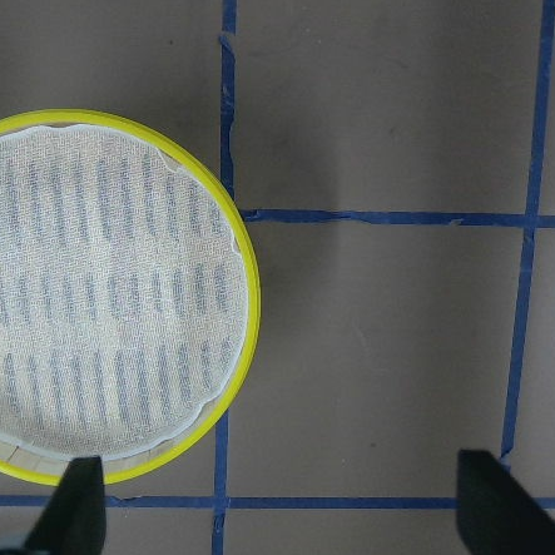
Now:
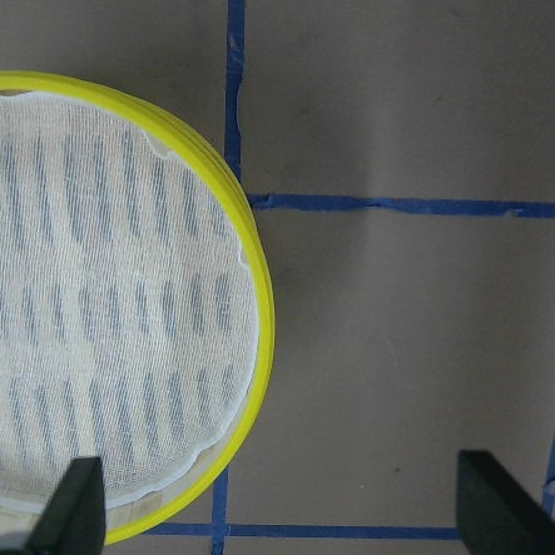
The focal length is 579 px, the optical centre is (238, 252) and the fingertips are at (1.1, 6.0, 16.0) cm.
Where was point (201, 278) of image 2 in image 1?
[203, 267]
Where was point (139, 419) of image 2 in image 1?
[154, 383]
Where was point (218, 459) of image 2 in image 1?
[218, 405]
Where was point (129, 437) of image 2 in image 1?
[146, 399]
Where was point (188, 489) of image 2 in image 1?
[195, 431]
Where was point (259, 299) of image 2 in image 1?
[249, 281]
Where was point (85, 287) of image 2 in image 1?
[113, 275]
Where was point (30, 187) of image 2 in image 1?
[71, 197]
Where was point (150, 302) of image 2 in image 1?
[164, 286]
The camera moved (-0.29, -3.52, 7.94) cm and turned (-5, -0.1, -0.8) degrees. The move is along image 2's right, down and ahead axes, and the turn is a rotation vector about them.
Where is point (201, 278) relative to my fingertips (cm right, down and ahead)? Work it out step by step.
In image 1: (203, 267)
Lens distortion: small
Without the rotation = (203, 267) rotated by (5, 0.1, 0.8) degrees = (204, 216)
Disparity in y = 216 - 278 = -62 px
Pixels from centre = 216 - 252 = -36 px
Depth = (focal length × move down - pixels from centre × move ahead) / disparity = (579 × (-3.52) - (-36) × 7.94) / (-62) = (-2038.08 - (-285.84)) / (-62) = -1752.24 / (-62) = 28.3 cm
Right of the camera = (x - centre x) × depth / focal length = (201 - 238) × 28.3 / 579 = -1.8 cm
Down from the camera = (y - centre y) × depth / focal length = (278 - 252) × 28.3 / 579 = 1.3 cm
Offset = (right, down, depth) - fingertips = (-1.8, 1.3, 28.3) - (1.1, 6.0, 16.0) = (-2.9, -4.7, 12.3) cm
Would the fingertips close on that exact spot? no
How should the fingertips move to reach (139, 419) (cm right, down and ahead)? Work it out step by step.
In image 1: (154, 383)
Lens distortion: small
Without the rotation = (154, 383) rotated by (5, 0.1, 0.8) degrees = (155, 330)
Disparity in y = 330 - 419 = -89 px
Pixels from centre = 330 - 252 = 78 px
Depth = (focal length × move down - pixels from centre × move ahead) / disparity = (579 × (-3.52) - 78 × 7.94) / (-89) = (-2038.08 - 619.32) / (-89) = -2657.4 / (-89) = 29.9 cm
Right of the camera = (x - centre x) × depth / focal length = (139 - 238) × 29.9 / 579 = -5.1 cm
Down from the camera = (y - centre y) × depth / focal length = (419 - 252) × 29.9 / 579 = 8.6 cm
Offset = (right, down, depth) - fingertips = (-5.1, 8.6, 29.9) - (1.1, 6.0, 16.0) = (-6.2, 2.6, 13.9) cm
Would the fingertips close on that exact spot? no
